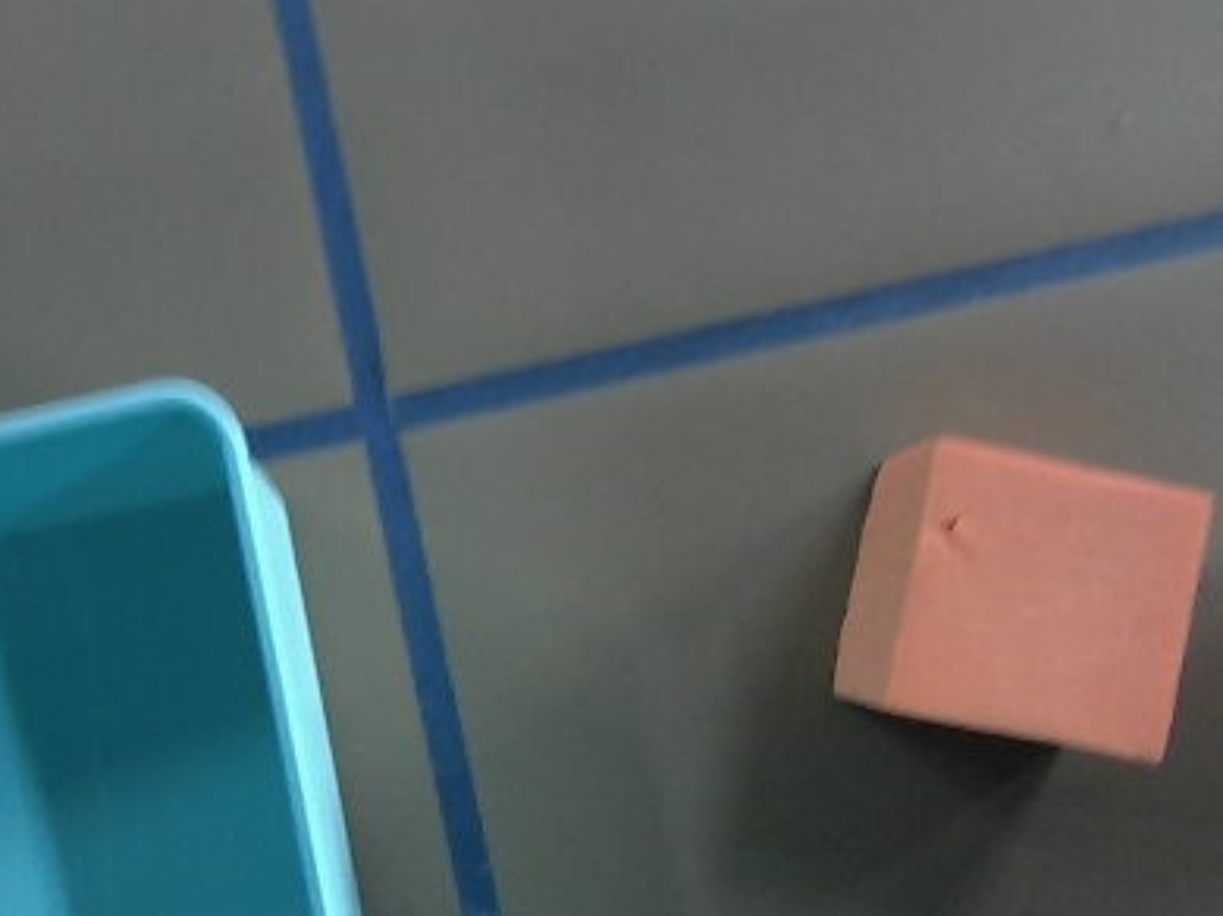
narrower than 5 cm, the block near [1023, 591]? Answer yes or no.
no

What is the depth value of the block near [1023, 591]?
about 32.8 cm

